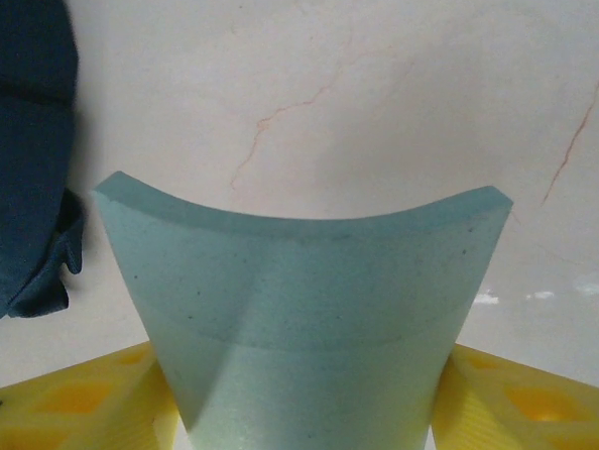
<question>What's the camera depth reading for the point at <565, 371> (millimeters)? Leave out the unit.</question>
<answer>147</answer>
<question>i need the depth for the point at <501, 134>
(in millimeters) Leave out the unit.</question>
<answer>127</answer>
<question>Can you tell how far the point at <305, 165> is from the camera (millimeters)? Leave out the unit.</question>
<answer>151</answer>
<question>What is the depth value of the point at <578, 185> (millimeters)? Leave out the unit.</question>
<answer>126</answer>
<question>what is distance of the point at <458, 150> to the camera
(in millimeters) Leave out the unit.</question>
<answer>133</answer>
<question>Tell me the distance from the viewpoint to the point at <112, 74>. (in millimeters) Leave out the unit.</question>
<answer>162</answer>
